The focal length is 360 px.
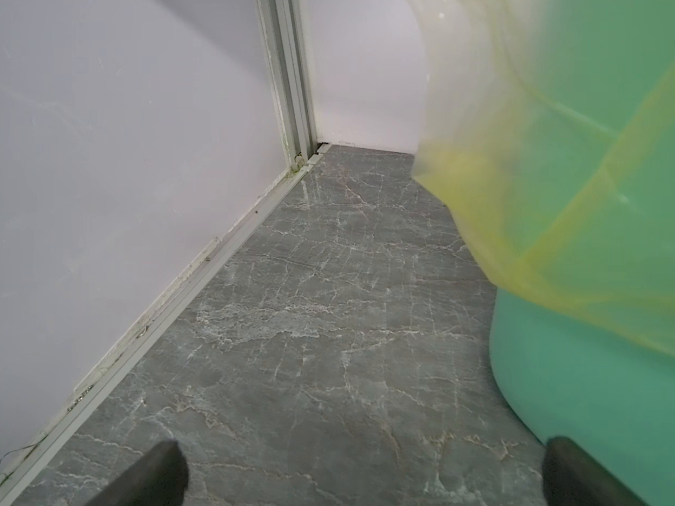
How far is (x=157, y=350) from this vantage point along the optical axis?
0.265 meters

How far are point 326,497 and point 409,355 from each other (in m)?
0.091

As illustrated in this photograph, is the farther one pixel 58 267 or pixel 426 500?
pixel 58 267

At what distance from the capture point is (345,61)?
42.9cm

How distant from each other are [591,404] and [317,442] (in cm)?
13.5

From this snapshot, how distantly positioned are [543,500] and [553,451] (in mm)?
11

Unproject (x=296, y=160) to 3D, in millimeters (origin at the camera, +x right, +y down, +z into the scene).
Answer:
(-53, -117, 495)

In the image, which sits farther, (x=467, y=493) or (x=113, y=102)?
(x=113, y=102)

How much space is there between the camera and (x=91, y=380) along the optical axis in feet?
0.981

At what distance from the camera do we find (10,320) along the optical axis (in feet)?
0.817

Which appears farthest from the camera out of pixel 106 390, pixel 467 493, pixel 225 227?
pixel 225 227

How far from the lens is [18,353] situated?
0.255 m

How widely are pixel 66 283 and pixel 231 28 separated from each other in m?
0.269

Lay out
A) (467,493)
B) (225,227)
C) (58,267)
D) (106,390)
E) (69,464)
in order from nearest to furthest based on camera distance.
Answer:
(467,493) < (69,464) < (106,390) < (58,267) < (225,227)

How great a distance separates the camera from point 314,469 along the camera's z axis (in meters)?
0.194

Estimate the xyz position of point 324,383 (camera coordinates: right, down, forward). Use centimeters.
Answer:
(-0.7, 7.6, 23.0)

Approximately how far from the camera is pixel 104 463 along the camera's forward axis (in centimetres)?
21.1

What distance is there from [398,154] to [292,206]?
0.494 feet

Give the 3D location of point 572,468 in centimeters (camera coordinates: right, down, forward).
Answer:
(4.9, 4.2, 7.4)

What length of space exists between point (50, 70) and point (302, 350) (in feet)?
0.783

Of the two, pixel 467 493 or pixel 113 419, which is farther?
pixel 113 419

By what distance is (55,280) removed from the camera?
270 millimetres

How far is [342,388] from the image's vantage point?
0.225 metres
